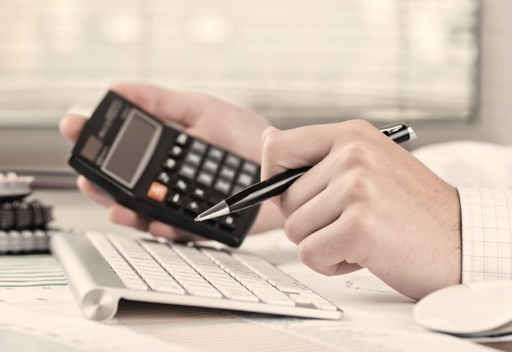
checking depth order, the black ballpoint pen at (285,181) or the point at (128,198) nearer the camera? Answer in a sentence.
Of the black ballpoint pen at (285,181) and the point at (128,198), nearest the camera position is the black ballpoint pen at (285,181).
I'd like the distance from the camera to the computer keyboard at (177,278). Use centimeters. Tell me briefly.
The computer keyboard at (177,278) sits 55.4 centimeters from the camera.
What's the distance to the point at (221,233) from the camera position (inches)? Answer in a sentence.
Looking through the camera, the point at (221,233) is about 29.2 inches away.
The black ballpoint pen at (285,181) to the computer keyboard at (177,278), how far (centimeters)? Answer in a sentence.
The Euclidean distance from the black ballpoint pen at (285,181) to the computer keyboard at (177,278) measures 9.0 centimeters.
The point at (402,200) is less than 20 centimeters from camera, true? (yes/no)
no
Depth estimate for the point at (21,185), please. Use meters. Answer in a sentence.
The estimated depth of the point at (21,185) from the camera is 0.772 meters.
